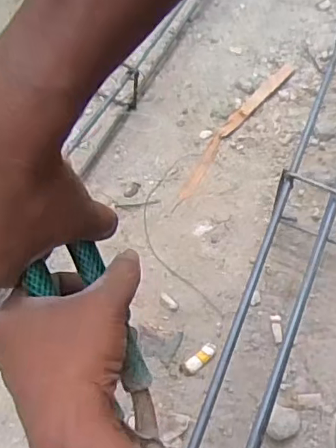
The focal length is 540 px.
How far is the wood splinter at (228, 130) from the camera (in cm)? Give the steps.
Edge pixels: (288, 63), (179, 194)
Actual span ~ 21.5 cm
Span in the image = sqrt((288 - 179)**2 + (194 - 63)**2) = 170 px
Distance = focal length * actual span / span in the image = 540 * 21.5 / 170 = 68.3 cm
